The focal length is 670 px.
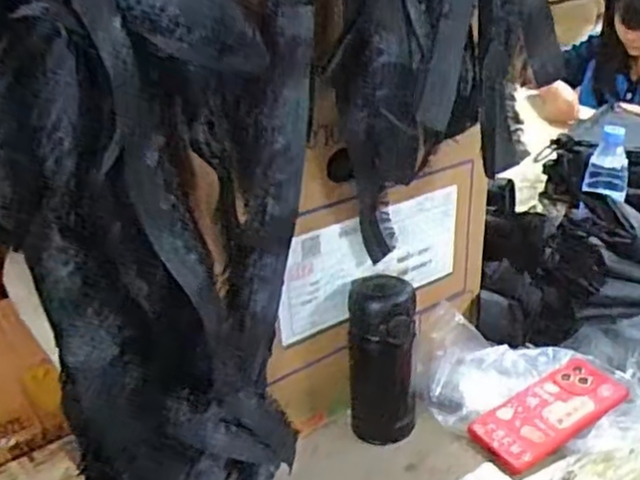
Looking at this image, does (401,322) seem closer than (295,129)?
No

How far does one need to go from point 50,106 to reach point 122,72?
5.1 centimetres

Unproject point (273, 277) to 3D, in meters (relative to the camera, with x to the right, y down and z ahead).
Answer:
(-0.032, 0.030, 0.522)

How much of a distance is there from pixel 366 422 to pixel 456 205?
9.12 inches

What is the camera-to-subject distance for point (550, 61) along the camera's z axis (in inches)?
23.58

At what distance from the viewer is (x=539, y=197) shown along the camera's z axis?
1089mm

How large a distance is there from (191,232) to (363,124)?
6.28 inches

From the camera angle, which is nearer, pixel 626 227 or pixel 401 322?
pixel 401 322

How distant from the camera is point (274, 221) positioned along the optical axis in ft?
1.662

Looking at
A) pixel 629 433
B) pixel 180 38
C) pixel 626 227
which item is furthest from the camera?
pixel 626 227

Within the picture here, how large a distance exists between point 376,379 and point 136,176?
0.275m

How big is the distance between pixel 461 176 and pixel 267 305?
24.7 cm

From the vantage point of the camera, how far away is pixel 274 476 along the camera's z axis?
61.3cm

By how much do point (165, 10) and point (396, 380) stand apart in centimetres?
34.7

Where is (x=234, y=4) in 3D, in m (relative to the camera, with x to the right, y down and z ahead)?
(-0.046, -0.139, 0.449)

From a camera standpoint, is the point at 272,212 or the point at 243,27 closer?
the point at 243,27

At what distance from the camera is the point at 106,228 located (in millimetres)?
474

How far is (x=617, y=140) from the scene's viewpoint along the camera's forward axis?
2.991 feet

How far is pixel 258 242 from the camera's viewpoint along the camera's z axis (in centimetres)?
51.4

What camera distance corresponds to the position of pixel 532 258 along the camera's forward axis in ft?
2.694

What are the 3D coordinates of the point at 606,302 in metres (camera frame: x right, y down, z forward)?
(0.319, 0.067, 0.704)

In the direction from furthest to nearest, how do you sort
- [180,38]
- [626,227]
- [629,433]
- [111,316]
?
1. [626,227]
2. [629,433]
3. [111,316]
4. [180,38]

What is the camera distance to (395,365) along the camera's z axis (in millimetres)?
601
